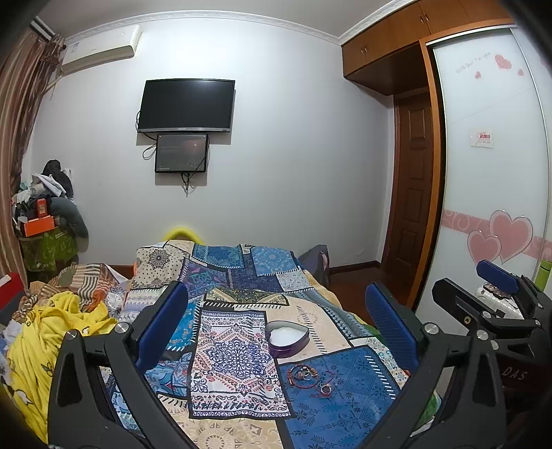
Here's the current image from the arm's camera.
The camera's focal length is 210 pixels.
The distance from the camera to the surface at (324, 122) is 1734 millimeters.
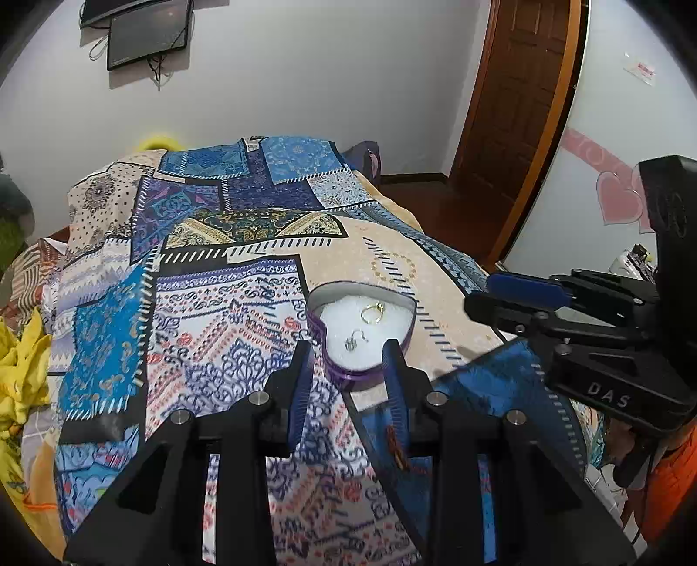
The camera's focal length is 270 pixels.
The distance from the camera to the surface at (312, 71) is 1064 millimeters.
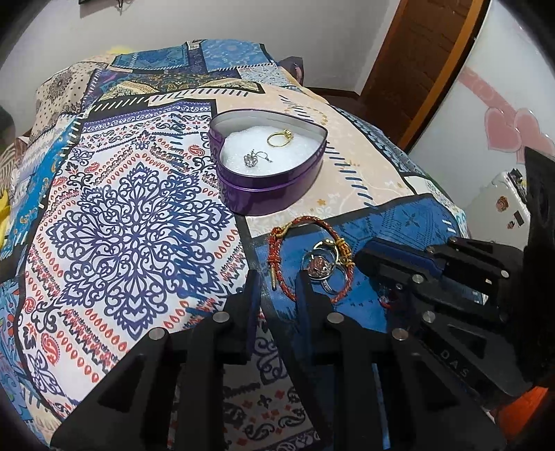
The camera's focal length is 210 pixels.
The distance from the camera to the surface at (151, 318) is 86 millimeters.
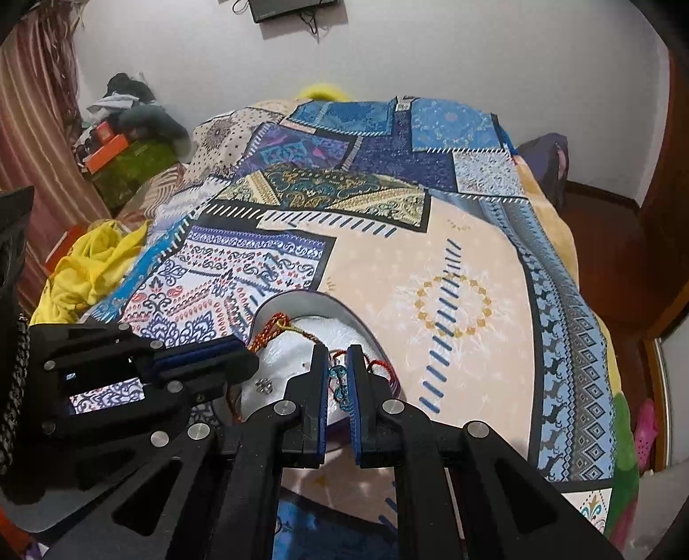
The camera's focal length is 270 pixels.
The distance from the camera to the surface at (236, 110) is 547 millimeters.
